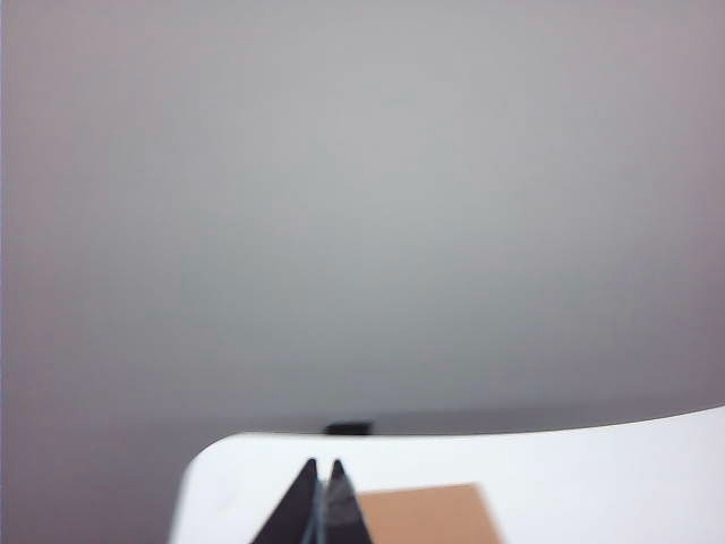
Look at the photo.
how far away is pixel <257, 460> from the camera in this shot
The depth is 514 millimeters.
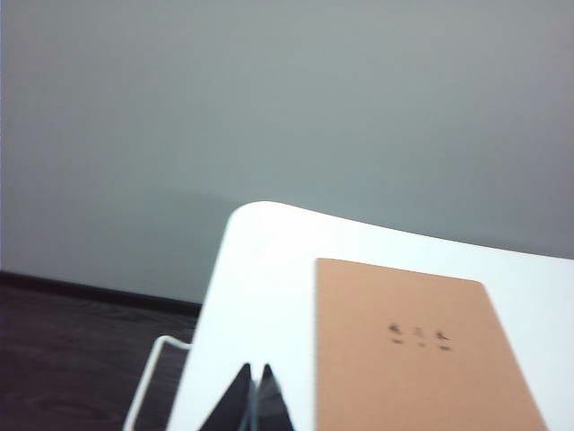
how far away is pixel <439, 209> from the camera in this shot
The depth is 888 millimeters.
